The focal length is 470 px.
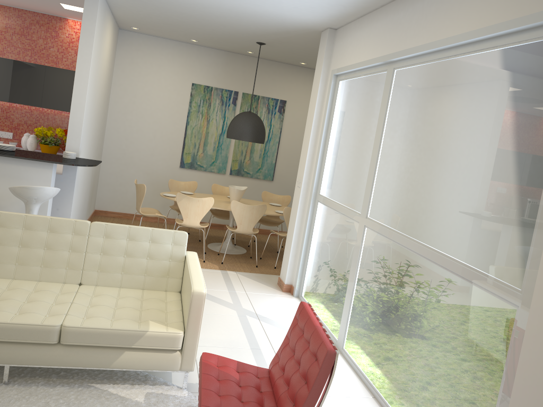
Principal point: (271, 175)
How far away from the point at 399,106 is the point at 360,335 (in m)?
1.95

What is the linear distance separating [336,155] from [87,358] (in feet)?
10.3

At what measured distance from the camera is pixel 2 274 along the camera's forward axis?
140 inches

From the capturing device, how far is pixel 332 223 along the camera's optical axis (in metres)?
4.95

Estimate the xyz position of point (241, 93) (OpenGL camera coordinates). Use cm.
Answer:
(-55, 149, -843)

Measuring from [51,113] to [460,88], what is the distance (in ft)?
22.2

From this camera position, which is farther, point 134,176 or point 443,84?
point 134,176

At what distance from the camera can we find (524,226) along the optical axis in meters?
2.43

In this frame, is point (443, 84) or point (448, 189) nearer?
point (448, 189)

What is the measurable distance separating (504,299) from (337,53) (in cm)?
353

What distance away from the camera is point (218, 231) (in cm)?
848

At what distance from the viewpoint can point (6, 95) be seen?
7.26m

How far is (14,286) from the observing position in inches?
136

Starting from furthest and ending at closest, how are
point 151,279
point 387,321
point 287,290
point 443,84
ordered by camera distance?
1. point 287,290
2. point 151,279
3. point 387,321
4. point 443,84

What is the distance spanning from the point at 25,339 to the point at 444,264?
269 cm

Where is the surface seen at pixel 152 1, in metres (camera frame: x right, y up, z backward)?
(-1.42, 2.09, -5.62)

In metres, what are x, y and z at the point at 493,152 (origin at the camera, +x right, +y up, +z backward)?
(1.29, 0.14, -2.73)

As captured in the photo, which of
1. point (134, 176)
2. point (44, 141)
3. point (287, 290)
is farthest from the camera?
point (134, 176)

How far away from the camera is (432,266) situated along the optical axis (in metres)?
3.14

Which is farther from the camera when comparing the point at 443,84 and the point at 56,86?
the point at 56,86

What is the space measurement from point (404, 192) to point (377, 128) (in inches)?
31.5

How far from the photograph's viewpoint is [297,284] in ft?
18.3

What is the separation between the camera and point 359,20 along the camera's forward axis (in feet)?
15.8
